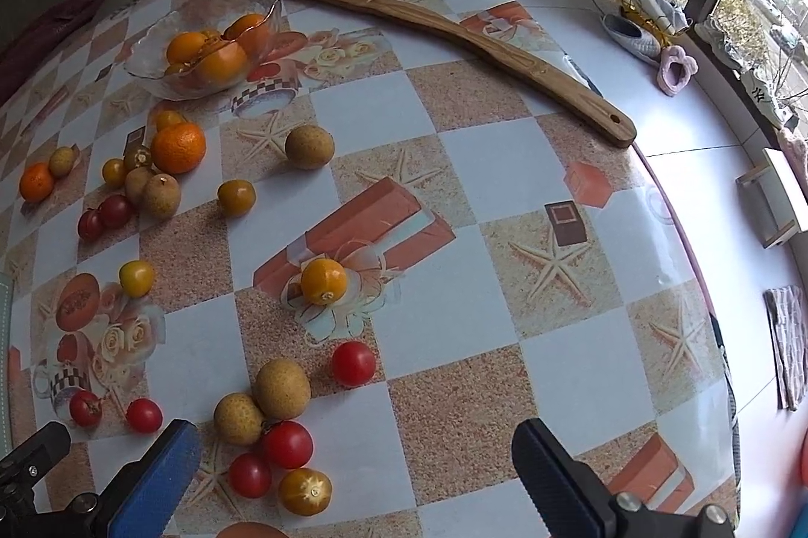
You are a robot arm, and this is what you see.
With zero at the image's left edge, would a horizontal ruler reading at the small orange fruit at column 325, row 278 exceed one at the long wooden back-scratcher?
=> no
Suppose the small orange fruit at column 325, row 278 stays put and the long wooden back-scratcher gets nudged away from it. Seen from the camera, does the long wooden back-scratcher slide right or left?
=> right
